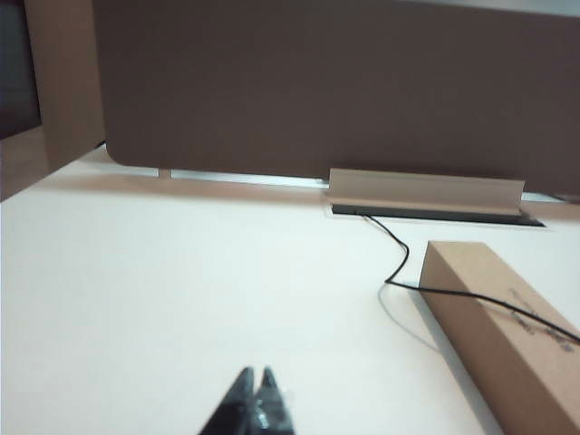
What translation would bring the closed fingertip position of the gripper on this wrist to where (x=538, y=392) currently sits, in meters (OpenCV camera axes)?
(0.168, 0.077, 0.177)

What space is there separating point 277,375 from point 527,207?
2.290 feet

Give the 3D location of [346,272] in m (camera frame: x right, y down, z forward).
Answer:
(0.062, 0.068, 0.521)

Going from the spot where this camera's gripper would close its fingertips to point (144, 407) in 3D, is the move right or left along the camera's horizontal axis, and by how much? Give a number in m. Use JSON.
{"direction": "left", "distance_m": 0.104}

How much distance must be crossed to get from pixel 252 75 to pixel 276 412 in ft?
2.37

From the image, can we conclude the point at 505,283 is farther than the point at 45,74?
No

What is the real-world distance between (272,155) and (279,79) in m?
0.14

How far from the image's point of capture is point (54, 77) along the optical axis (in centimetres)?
240.4

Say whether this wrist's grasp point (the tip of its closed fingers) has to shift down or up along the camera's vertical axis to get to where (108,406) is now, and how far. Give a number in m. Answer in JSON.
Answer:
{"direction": "down", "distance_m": 0.100}

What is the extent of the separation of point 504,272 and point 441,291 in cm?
6.5

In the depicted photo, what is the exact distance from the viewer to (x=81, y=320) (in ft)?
1.29

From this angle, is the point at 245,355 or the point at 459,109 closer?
the point at 245,355

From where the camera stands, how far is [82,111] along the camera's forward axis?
2.50 metres

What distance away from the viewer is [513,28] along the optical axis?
2.319 feet

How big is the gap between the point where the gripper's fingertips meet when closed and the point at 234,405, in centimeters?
1.3

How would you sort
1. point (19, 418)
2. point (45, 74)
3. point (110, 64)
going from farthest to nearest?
point (45, 74) → point (110, 64) → point (19, 418)

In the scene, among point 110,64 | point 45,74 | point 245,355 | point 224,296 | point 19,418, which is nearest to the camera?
point 19,418

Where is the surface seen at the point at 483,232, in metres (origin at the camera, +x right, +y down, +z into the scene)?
(0.307, 0.023, 0.683)

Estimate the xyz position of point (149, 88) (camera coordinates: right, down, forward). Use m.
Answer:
(-0.267, -0.235, 0.747)

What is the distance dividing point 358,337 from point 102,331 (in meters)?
0.24

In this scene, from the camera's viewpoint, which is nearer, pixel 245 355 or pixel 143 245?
pixel 245 355

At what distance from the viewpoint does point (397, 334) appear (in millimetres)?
410

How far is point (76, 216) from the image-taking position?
619 mm

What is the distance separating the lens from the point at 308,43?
2.340 ft

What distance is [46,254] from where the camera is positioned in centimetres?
50.6

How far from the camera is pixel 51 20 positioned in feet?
7.41

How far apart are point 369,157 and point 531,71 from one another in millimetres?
319
